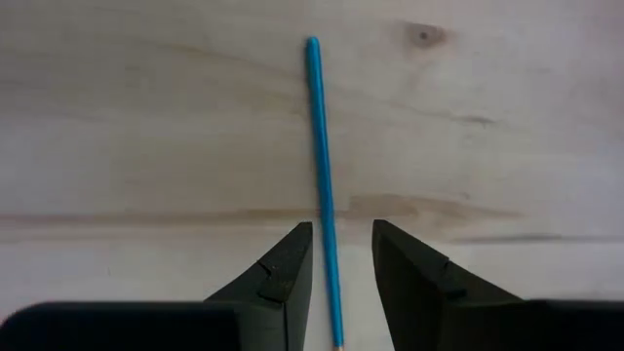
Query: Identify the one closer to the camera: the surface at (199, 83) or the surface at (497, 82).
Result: the surface at (199, 83)
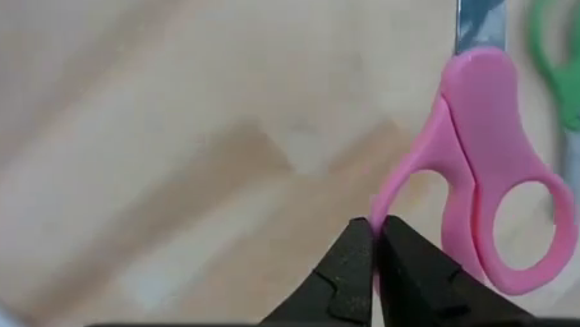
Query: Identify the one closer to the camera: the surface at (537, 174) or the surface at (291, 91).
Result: the surface at (537, 174)
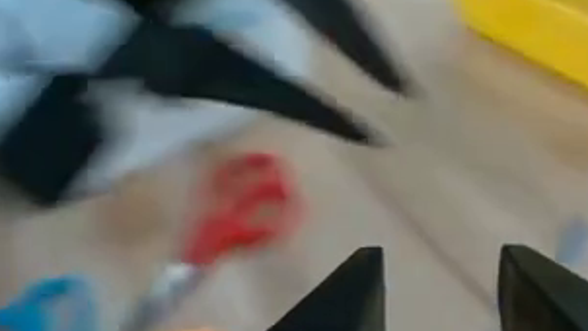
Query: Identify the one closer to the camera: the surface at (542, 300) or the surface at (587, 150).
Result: the surface at (542, 300)
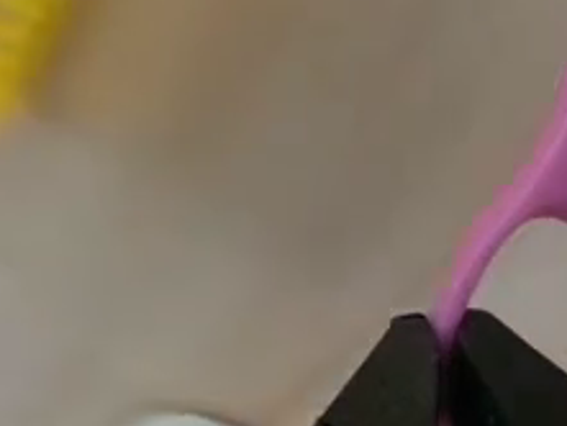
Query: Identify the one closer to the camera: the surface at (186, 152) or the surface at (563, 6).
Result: the surface at (563, 6)
